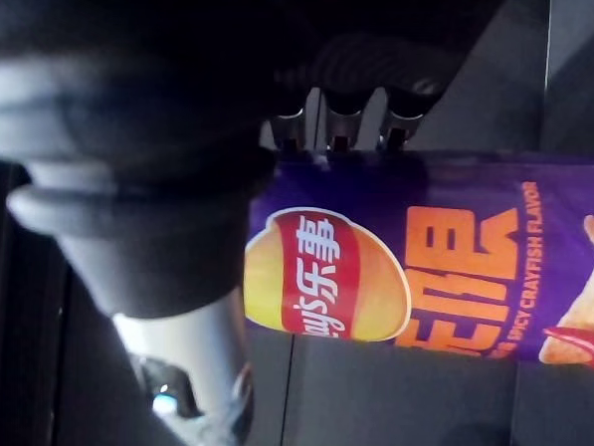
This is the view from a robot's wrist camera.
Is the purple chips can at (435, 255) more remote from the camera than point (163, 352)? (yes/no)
yes
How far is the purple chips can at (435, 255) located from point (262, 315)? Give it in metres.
approx. 0.053 m
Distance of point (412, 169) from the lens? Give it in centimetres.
approx. 9.0 cm
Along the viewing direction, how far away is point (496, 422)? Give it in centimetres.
approx. 25.6 cm
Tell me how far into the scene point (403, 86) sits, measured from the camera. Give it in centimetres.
approx. 7.3 cm
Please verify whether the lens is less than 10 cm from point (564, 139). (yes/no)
no
